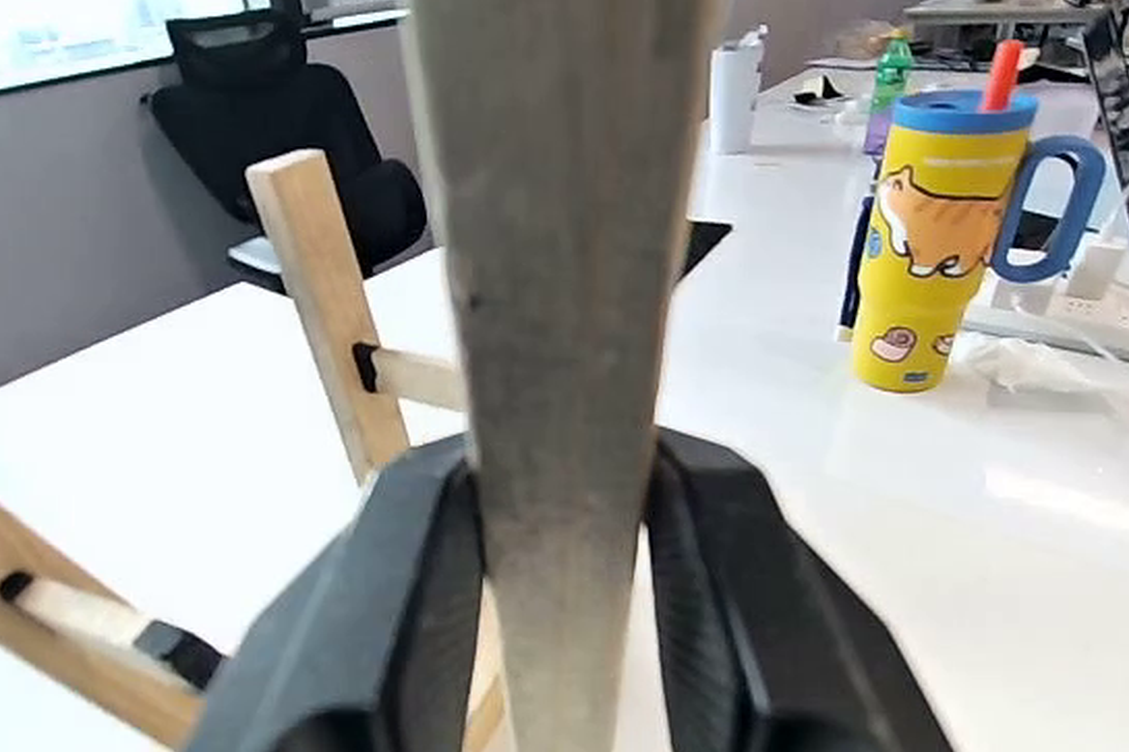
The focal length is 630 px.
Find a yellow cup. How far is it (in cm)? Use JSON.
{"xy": [960, 162], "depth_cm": 40.1}
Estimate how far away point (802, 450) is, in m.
0.465
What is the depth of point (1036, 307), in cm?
53.0
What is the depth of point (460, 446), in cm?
8.7
